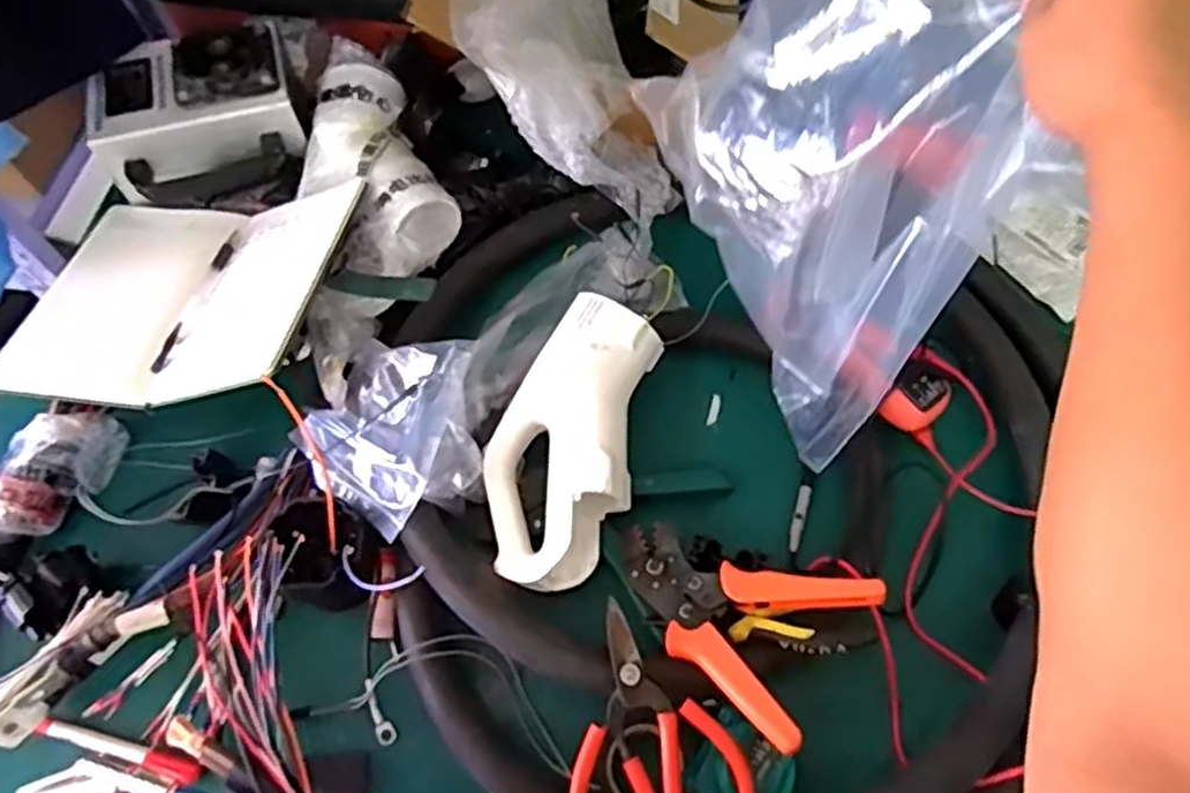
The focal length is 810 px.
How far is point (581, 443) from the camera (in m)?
0.59
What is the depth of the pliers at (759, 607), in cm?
57.4
